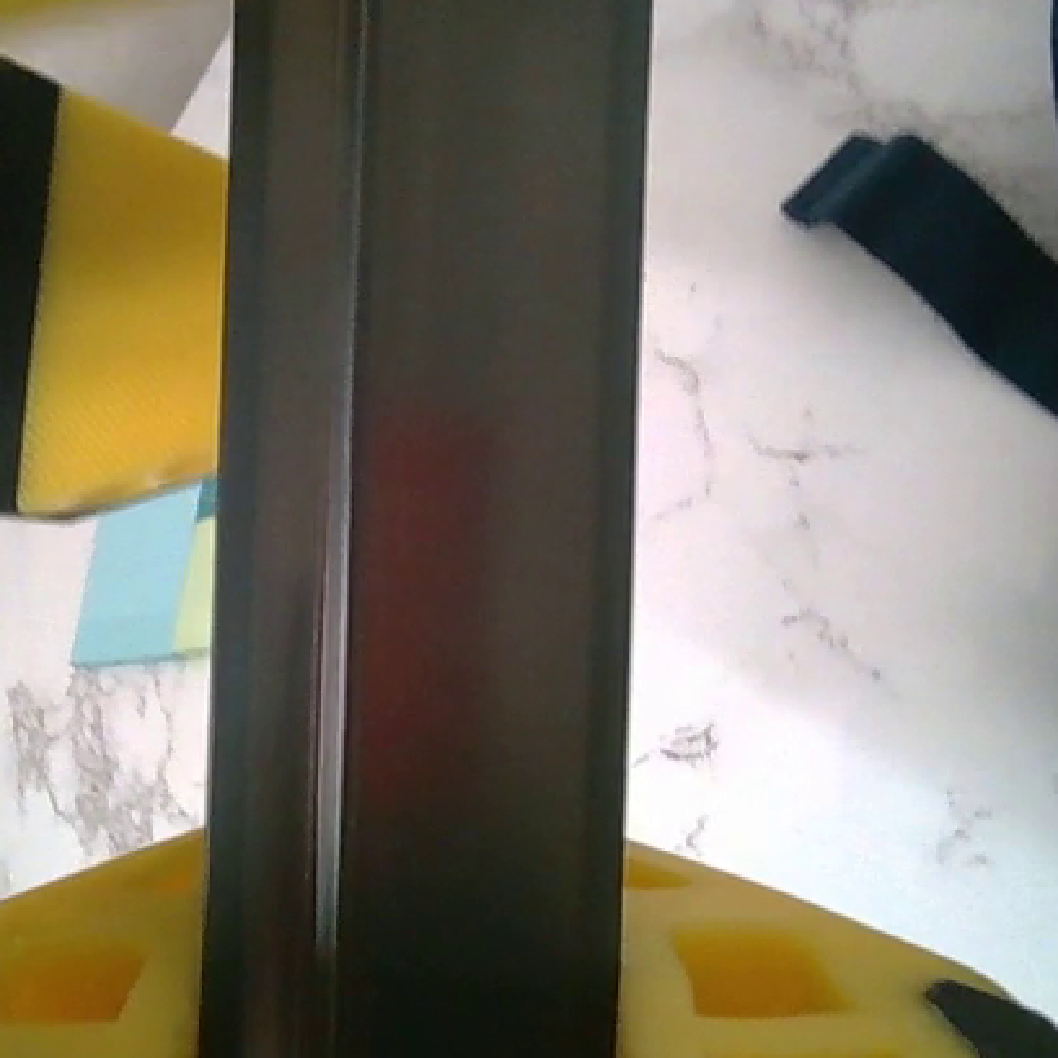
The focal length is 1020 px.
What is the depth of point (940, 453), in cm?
21.2
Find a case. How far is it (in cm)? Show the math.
Location: (435, 505)
Edges: (222, 488), (633, 502)
Span in the image = √((633 - 222)² + (502 - 488)²) = 411 px
Actual span ≈ 2.4 cm
Depth = focal length × actual span / span in the image = 1020 × 2.4 / 411 = 6.0 cm
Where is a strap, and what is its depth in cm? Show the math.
Location: (935, 247)
Edges: (939, 314), (1010, 219)
Span in the image = √((1010 - 939)² + (314 - 219)²) = 119 px
Actual span ≈ 2.4 cm
Depth = focal length × actual span / span in the image = 1020 × 2.4 / 119 = 20.6 cm
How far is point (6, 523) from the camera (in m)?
0.54
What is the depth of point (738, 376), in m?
0.25
